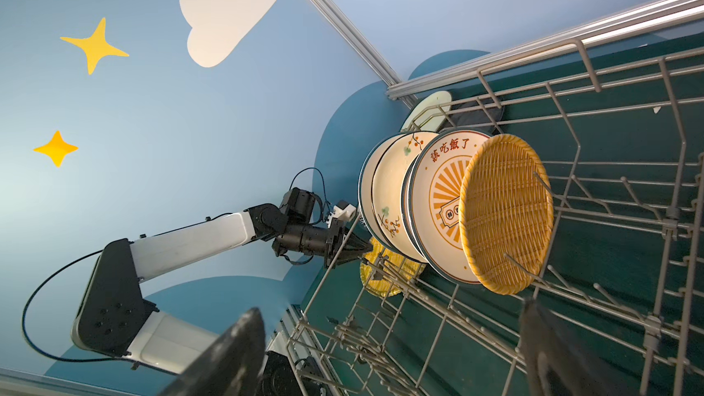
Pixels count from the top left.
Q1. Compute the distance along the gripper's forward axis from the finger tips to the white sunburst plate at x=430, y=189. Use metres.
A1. 0.26 metres

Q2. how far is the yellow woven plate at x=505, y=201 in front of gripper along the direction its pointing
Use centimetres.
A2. 23 centimetres

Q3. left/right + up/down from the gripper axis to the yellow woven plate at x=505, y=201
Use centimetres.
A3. 15 centimetres right; 11 centimetres down

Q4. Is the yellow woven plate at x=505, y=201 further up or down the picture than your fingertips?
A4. up

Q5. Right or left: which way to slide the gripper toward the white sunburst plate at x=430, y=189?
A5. right

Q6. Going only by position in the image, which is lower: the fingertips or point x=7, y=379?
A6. point x=7, y=379

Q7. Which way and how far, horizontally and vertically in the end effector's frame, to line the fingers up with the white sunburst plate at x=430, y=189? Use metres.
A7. 0.07 metres right; 0.11 metres down

